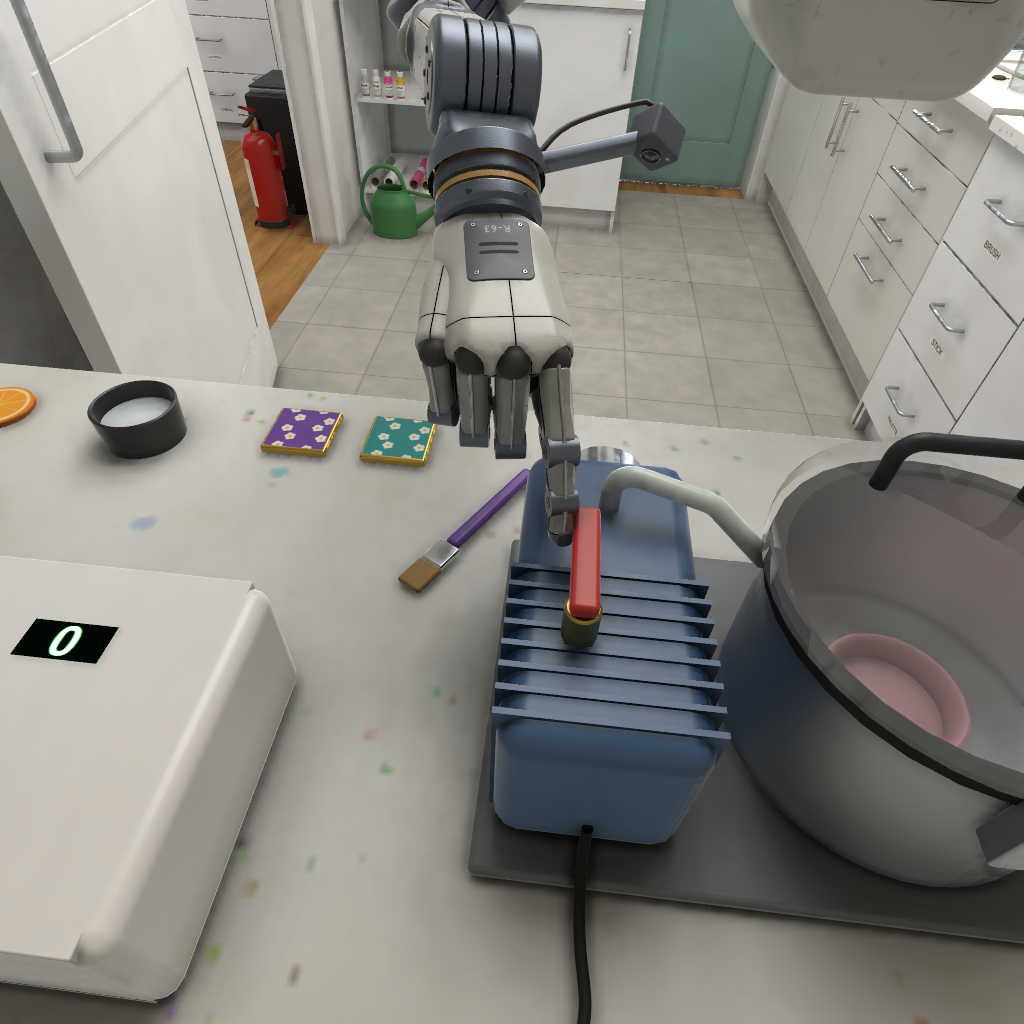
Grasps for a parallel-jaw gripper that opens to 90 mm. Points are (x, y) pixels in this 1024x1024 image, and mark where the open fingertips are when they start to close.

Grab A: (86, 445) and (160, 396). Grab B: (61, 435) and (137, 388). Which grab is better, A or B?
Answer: A

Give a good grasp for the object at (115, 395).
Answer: [[92, 448], [196, 416]]

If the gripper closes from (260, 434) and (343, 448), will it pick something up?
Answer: Yes

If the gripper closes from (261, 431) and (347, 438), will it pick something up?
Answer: Yes

